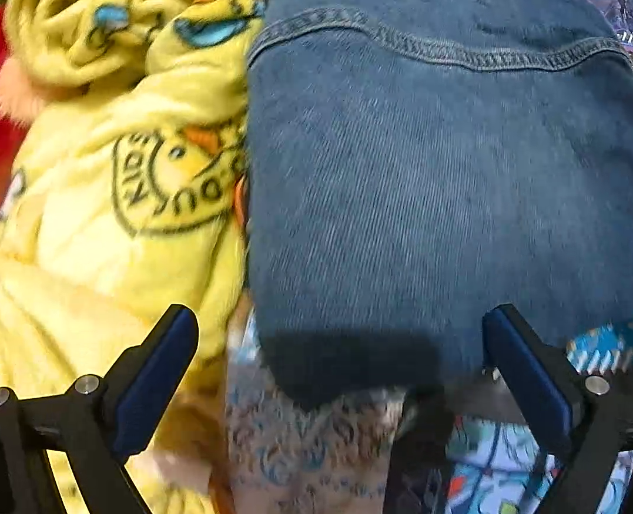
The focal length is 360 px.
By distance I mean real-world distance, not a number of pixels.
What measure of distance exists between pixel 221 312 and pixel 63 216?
124 millimetres

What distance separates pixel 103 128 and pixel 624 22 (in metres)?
0.533

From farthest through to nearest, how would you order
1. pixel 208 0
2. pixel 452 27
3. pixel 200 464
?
pixel 208 0 > pixel 200 464 > pixel 452 27

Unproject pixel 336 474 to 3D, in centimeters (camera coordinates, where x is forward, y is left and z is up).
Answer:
(17.1, -0.9, -12.0)

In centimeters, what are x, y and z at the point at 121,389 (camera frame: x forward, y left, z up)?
(7.1, 4.5, -3.2)

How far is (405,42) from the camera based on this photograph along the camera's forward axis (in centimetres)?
13.2

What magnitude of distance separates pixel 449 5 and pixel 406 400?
0.209 metres

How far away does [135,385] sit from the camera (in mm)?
75

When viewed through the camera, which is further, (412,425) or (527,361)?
(412,425)

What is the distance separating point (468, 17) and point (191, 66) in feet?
0.539

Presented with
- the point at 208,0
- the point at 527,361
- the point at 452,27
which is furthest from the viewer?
the point at 208,0

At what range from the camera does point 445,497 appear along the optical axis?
6.11 inches

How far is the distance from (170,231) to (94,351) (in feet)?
0.258

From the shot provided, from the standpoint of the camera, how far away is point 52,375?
152 mm

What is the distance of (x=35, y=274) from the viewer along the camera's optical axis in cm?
18.1

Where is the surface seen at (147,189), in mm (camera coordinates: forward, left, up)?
(187, 97, 36)

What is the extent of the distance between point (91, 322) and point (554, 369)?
0.201m

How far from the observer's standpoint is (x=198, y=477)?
0.521 feet

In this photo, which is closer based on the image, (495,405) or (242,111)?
(495,405)

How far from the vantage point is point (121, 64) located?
20.3cm

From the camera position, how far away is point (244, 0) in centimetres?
19.5

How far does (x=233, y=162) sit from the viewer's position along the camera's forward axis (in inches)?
7.83

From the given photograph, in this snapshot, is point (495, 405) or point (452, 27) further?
point (495, 405)
